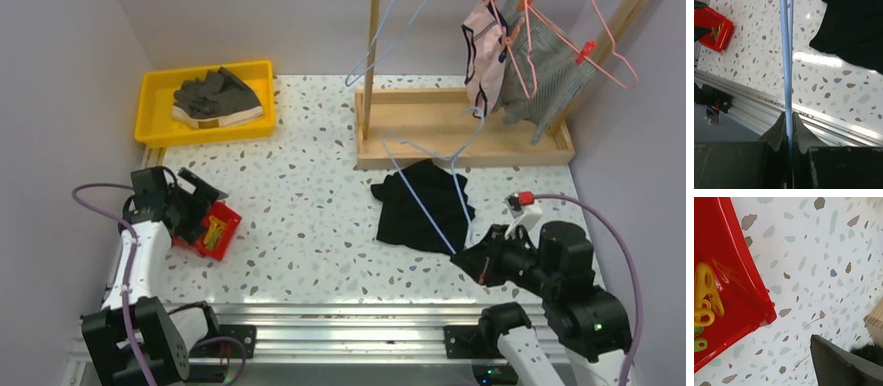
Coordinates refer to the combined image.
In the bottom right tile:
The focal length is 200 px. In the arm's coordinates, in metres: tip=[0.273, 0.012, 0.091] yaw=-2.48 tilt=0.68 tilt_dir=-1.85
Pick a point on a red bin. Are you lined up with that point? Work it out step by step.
Red bin: pixel (694, 244)
Spot straight below the gripper: (721, 307)
Gap right in the picture ≈ -0.013 m
Gap up in the picture ≈ 0.057 m
Picture right, in the arm's axes = (cos(yaw), sin(yaw)) = (cos(-2.48), sin(-2.48)) = (-0.789, -0.614)
Picture up, in the arm's axes = (-sin(yaw), cos(yaw)) = (0.614, -0.789)
Move = gap right · picture right + gap up · picture up = -0.013 · (-0.789, -0.614) + 0.057 · (0.614, -0.789) = (0.045, -0.037) m
Goal = tip + move = (0.273, 0.012) + (0.045, -0.037) = (0.318, -0.025) m
Length of the move = √(0.045² + (-0.037)²) = 0.058 m
Lined up (within 0.02 m)? 0.058 ≥ 0.02, so no
